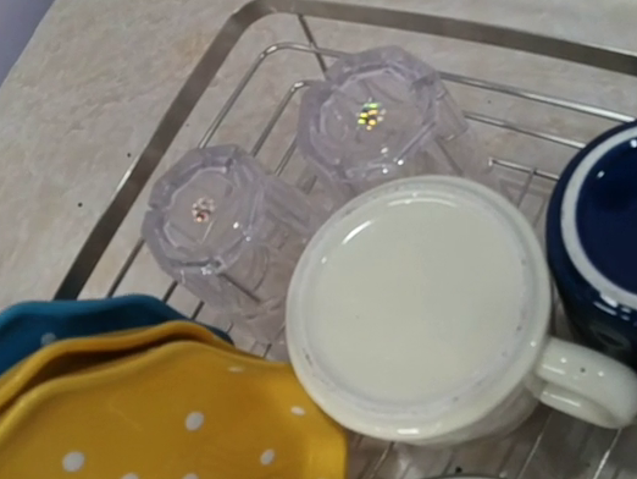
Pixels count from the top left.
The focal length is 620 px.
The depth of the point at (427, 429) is 19.9 centimeters.
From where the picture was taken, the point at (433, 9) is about 42.3 centimeters away.
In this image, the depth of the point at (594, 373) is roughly 19.2 centimeters.
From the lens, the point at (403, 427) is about 20.2 centimeters away.
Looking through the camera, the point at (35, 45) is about 67.4 centimeters away.
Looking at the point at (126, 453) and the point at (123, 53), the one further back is the point at (123, 53).
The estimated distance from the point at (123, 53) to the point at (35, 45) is 18.1 centimeters.
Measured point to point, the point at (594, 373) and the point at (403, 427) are 6.6 centimeters apart.
